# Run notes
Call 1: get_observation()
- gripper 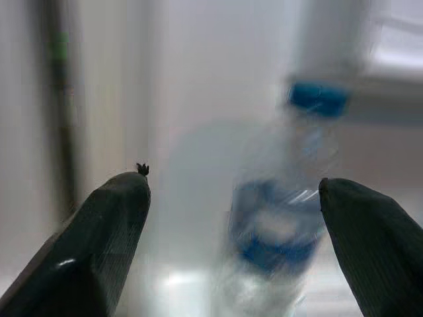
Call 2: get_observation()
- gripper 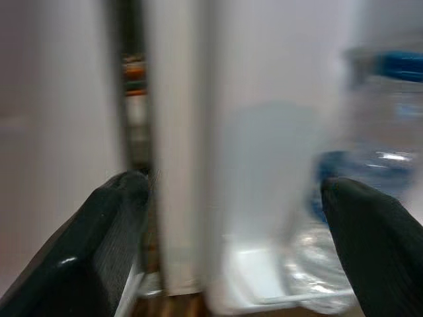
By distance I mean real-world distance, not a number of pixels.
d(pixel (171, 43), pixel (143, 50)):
2.4 centimeters.
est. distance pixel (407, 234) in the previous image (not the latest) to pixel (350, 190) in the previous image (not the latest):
2.5 centimeters.
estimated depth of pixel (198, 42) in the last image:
20.3 centimeters.
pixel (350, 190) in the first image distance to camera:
8.5 centimeters.
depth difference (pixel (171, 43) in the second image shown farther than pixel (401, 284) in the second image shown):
14.5 centimeters.
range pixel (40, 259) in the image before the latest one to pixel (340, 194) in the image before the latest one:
8.4 centimeters.
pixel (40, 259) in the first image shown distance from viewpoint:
5.8 centimeters.
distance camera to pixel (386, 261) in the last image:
6.5 centimeters.
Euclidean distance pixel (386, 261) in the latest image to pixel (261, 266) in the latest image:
23.5 centimeters.
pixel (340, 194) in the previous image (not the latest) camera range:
8.7 centimeters.
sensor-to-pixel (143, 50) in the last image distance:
21.3 centimeters.
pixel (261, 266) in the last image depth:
28.3 centimeters.
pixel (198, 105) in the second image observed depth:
22.3 centimeters.
